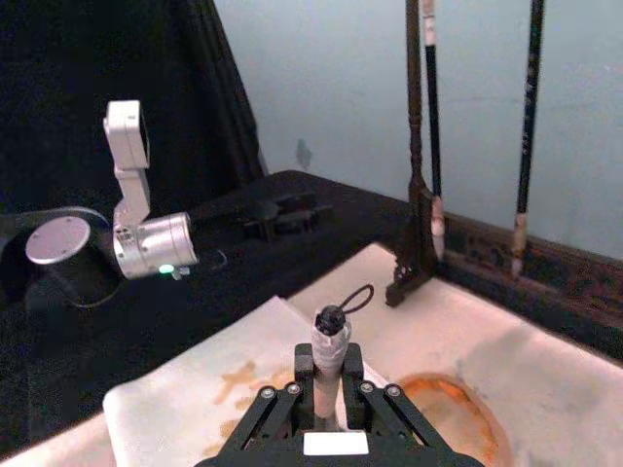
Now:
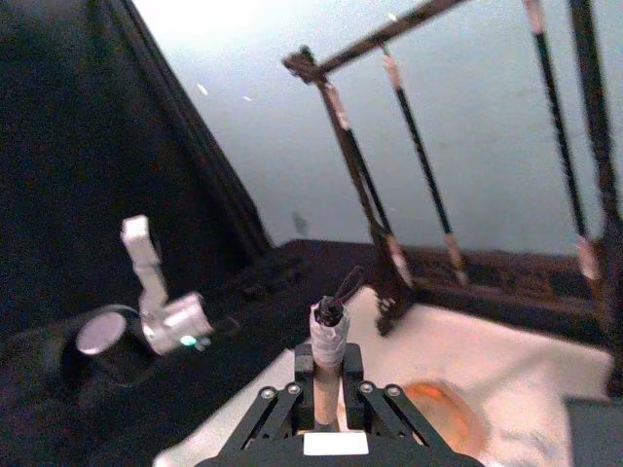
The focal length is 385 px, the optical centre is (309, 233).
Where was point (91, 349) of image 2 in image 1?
[43, 259]
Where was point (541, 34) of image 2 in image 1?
out of view
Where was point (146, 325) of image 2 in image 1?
[117, 241]
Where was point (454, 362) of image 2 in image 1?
[476, 357]
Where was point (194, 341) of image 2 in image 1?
[171, 269]
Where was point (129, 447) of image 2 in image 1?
[77, 369]
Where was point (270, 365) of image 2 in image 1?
[253, 310]
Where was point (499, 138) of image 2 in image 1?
[594, 107]
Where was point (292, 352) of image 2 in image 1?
[281, 301]
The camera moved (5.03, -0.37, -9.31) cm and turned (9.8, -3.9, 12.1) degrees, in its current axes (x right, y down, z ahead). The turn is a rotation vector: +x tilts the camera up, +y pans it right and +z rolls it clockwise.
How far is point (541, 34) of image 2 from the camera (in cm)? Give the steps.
Match in image 1: out of view, so can't triangulate
Estimated depth: about 24.6 cm
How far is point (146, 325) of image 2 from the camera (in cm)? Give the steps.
Match in image 1: (117, 241)
Lens distortion: small
With the camera's turn undone = (117, 241) rotated by (-9.8, 3.9, -12.1) degrees = (157, 344)
Parallax in y = 344 - 325 = 19 px
Pixels from centre = 344 - 233 = 111 px
Depth = (focal length * move down - pixels from centre * move ahead) / parallax = (385 * (-0.37) - 111 * (-9.31)) / 19 = (-142.45 - (-1033.41)) / 19 = 890.96 / 19 = 46.9 cm
